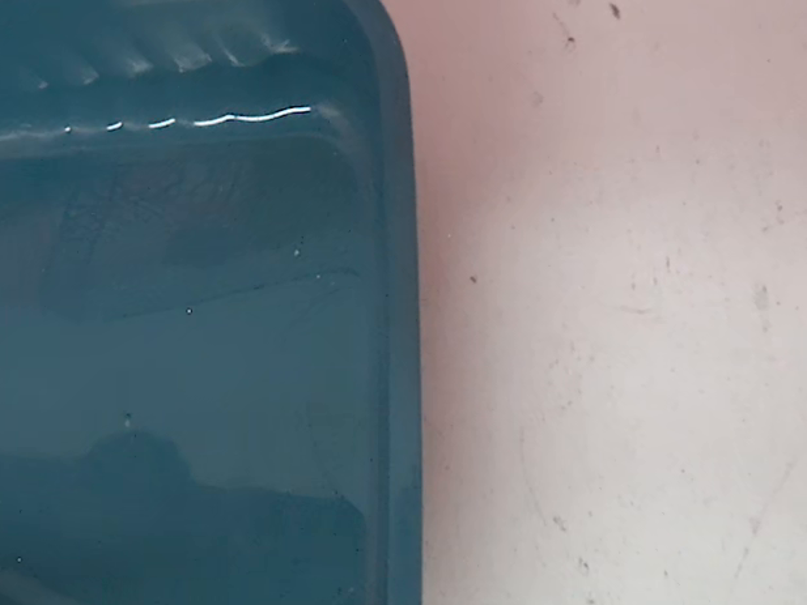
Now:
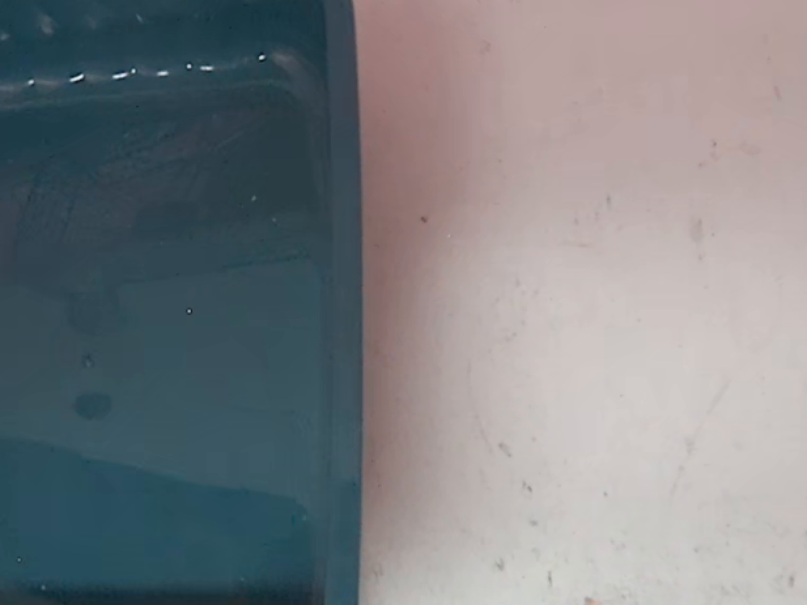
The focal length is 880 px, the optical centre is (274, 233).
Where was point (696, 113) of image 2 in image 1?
[759, 173]
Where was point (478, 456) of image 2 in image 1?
[531, 529]
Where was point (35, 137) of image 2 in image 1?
[72, 184]
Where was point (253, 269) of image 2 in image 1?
[295, 327]
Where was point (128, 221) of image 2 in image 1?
[167, 273]
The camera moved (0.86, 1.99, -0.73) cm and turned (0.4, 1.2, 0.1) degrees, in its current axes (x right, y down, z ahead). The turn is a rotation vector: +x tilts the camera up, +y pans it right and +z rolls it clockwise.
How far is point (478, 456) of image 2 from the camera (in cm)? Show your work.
In image 1: (531, 529)
Lens distortion: small, but non-square pixels can throw off triangulation
Depth ~ 26.7 cm
